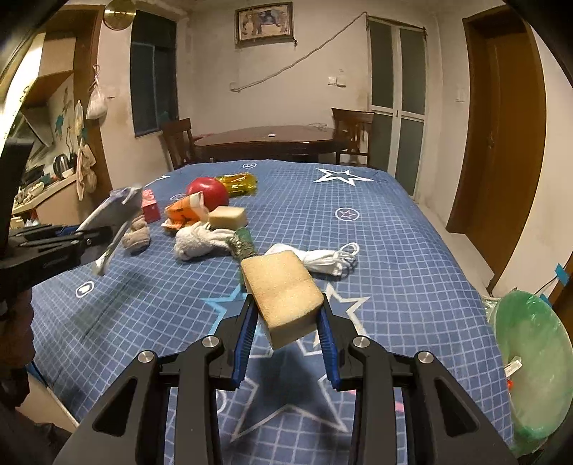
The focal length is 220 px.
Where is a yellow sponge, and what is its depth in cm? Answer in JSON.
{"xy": [285, 293], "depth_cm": 10.7}
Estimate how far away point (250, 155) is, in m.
1.139
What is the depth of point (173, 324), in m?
0.178
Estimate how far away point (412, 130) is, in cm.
188.6
